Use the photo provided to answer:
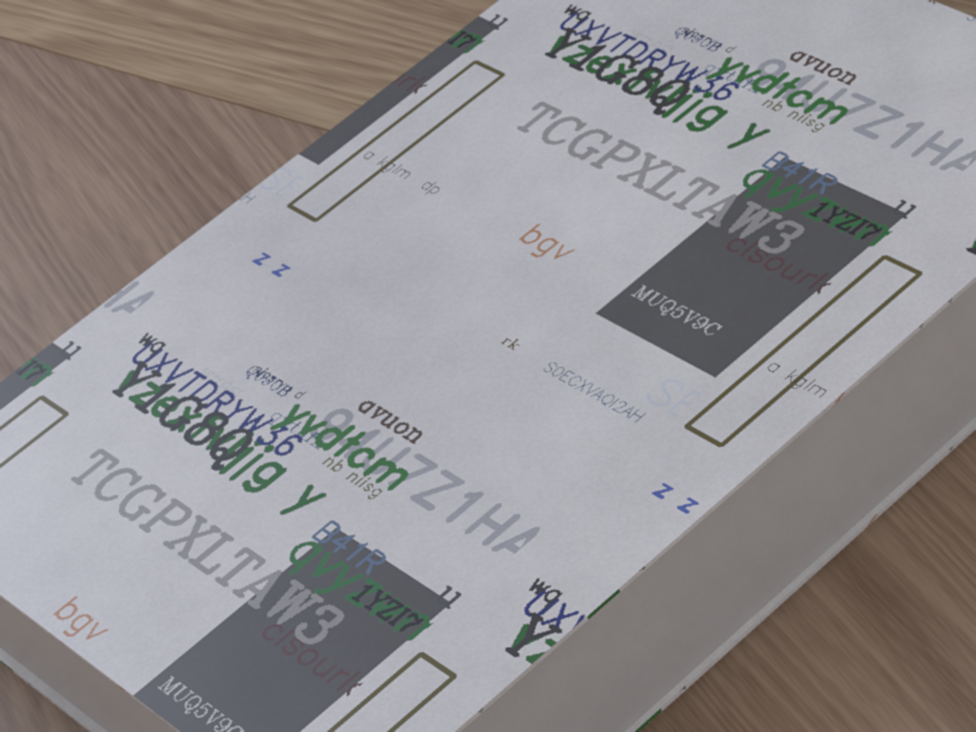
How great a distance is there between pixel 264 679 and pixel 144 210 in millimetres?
203

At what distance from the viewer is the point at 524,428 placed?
2.081 feet

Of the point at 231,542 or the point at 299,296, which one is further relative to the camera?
the point at 299,296

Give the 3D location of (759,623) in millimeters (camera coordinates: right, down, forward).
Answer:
(52, 49, 628)

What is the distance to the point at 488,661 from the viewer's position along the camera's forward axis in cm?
59.1

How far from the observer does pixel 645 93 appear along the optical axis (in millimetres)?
701

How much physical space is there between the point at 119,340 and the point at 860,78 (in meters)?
0.164

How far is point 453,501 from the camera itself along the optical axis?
0.624 metres

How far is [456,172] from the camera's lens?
0.699 m

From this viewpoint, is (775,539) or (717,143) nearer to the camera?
(775,539)

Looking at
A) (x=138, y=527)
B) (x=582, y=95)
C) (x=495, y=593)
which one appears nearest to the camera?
(x=495, y=593)

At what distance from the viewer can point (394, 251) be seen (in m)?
0.685

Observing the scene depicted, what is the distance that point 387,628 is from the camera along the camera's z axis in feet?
1.983

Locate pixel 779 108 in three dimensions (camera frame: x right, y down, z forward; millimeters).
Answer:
(61, -54, 686)

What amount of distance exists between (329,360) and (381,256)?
0.031m

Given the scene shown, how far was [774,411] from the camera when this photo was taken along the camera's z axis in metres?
0.619

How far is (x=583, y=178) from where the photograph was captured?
686mm

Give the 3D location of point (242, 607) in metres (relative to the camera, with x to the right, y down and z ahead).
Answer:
(-0.046, 0.045, 0.619)

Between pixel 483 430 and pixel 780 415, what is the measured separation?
0.059 meters

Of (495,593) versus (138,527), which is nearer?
(495,593)

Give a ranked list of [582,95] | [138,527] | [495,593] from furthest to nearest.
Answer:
[582,95] > [138,527] > [495,593]

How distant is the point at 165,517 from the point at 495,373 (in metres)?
0.070

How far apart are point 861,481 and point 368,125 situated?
150mm
